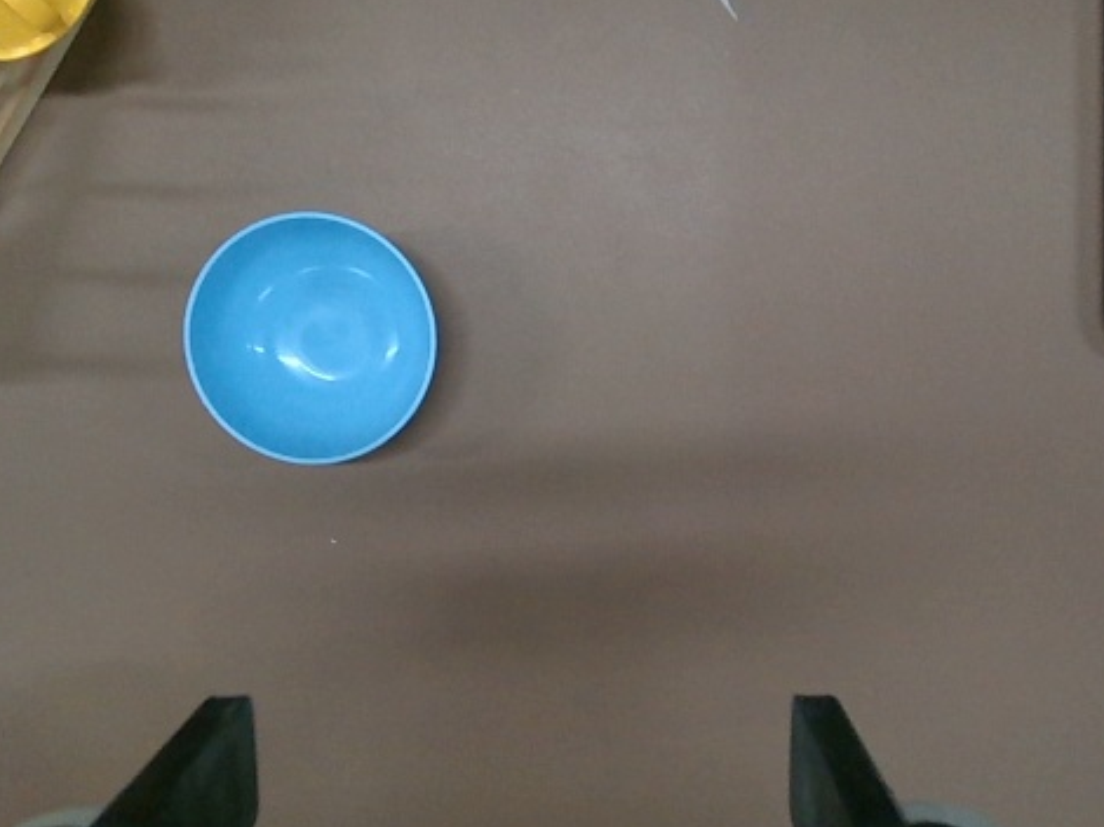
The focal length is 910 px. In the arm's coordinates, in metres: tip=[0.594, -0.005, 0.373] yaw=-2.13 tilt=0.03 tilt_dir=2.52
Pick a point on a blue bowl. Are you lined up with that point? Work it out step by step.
Blue bowl: pixel (311, 315)
Going straight down, the gripper lands at: (567, 401)
Offset right in the picture ≈ -0.145 m
Offset up in the picture ≈ 0.053 m
Picture right, in the arm's axes = (cos(yaw), sin(yaw)) = (cos(-2.13), sin(-2.13)) = (-0.531, -0.848)
Picture up, in the arm's axes = (-sin(yaw), cos(yaw)) = (0.848, -0.531)
Move = offset right · picture right + offset up · picture up = -0.145 · (-0.531, -0.848) + 0.053 · (0.848, -0.531) = (0.122, 0.095) m
New position = tip + move = (0.594, -0.005) + (0.122, 0.095) = (0.716, 0.090) m
Distance to move = √(0.122² + 0.095²) = 0.155 m
Lined up (within 0.02 m)? 0.155 ≥ 0.02, so no
